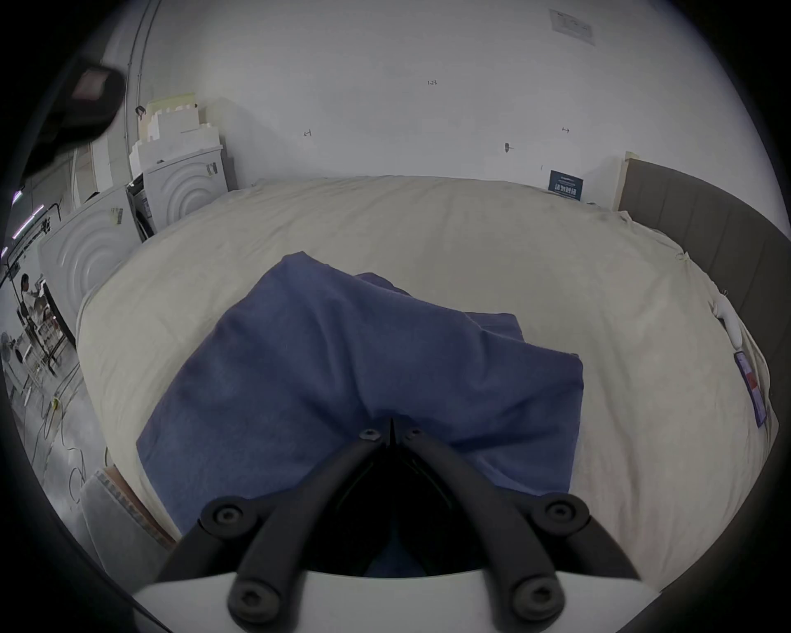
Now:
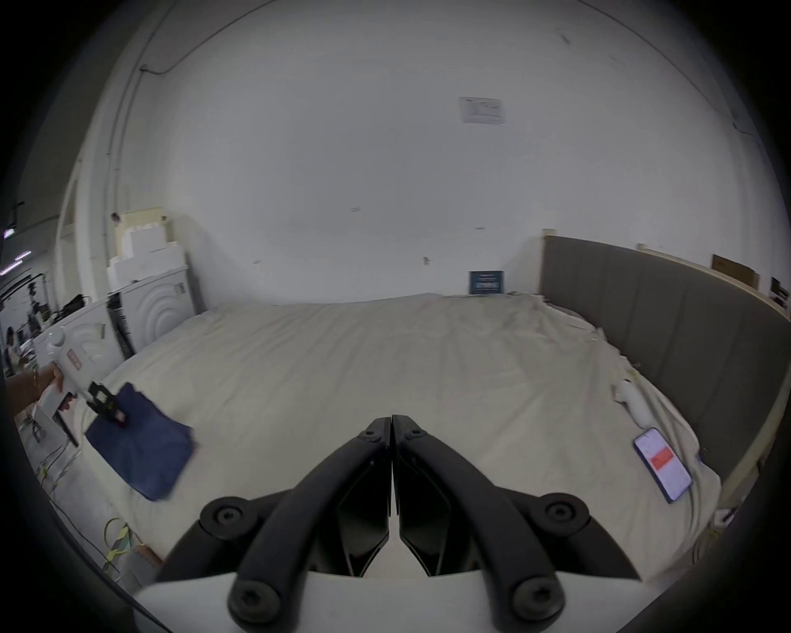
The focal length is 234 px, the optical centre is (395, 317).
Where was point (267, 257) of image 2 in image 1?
[320, 128]
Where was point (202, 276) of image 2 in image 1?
[237, 157]
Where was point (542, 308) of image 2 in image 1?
[628, 220]
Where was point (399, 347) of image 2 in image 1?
[504, 205]
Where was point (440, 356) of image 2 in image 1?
[554, 220]
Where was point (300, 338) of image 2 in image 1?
[373, 189]
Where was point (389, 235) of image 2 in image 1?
[470, 113]
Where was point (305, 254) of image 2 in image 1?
[368, 124]
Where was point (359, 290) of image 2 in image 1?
[428, 167]
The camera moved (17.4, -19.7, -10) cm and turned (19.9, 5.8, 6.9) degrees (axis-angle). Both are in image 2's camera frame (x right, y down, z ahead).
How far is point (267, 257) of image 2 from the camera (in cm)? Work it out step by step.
Match in image 1: (320, 128)
Lens distortion: too large to triangulate
Estimated depth ≈ 120.7 cm
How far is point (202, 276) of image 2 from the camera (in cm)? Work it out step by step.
Match in image 1: (237, 157)
Lens distortion: too large to triangulate
Estimated depth ≈ 130.2 cm
